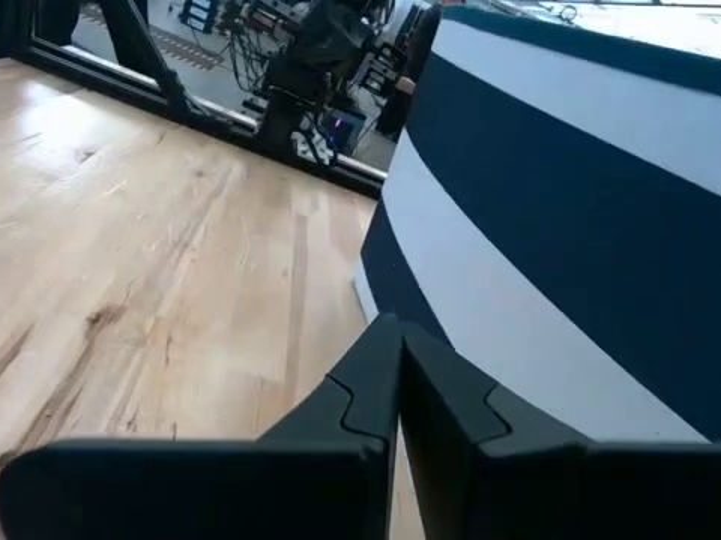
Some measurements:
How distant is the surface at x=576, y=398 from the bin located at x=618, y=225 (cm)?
7.2
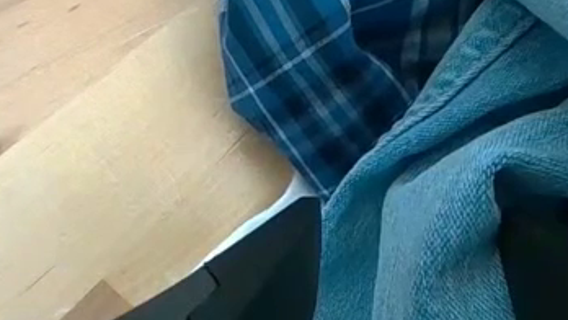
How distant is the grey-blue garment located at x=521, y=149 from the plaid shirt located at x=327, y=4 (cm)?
6.2
